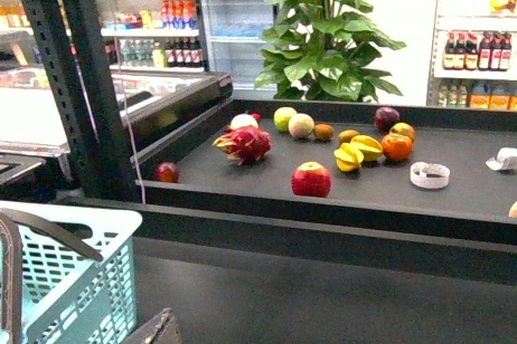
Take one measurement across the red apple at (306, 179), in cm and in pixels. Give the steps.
Real size ≈ 9.4 cm
Edge pixels: (291, 179), (330, 179)
Size in pixels = 330 − 291 = 39 px
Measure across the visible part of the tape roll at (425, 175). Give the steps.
Real size ≈ 9.6 cm
Edge pixels: (411, 173), (449, 178)
Size in pixels = √((449 − 411)² + (178 − 173)²) = 38 px
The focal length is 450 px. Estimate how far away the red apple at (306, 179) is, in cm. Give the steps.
Distance from the camera = focal length × real size ÷ size in pixels = 450 × 9.4 ÷ 39 = 108.5 cm
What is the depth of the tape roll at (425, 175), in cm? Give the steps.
Distance from the camera = focal length × real size ÷ size in pixels = 450 × 9.6 ÷ 38 = 113.7 cm
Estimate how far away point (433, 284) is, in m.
0.77
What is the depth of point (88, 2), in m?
0.78
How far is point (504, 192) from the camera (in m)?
1.09
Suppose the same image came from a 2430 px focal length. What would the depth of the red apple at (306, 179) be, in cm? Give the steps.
Distance from the camera = focal length × real size ÷ size in pixels = 2430 × 9.4 ÷ 39 = 585.7 cm
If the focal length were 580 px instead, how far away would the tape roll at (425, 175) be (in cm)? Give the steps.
Distance from the camera = focal length × real size ÷ size in pixels = 580 × 9.6 ÷ 38 = 146.5 cm
